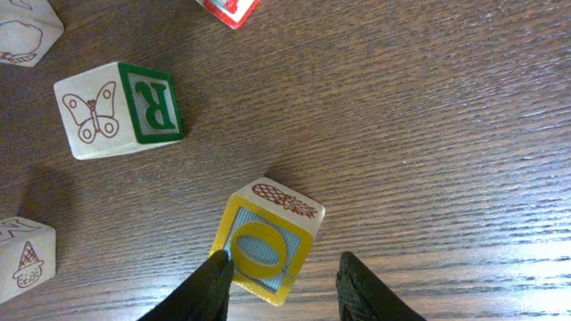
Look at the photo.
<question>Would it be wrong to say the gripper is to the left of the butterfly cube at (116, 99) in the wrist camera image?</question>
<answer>yes</answer>
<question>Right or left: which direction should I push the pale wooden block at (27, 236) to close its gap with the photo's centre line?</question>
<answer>right</answer>
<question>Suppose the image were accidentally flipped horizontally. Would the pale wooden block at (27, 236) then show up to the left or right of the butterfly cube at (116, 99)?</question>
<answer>right</answer>
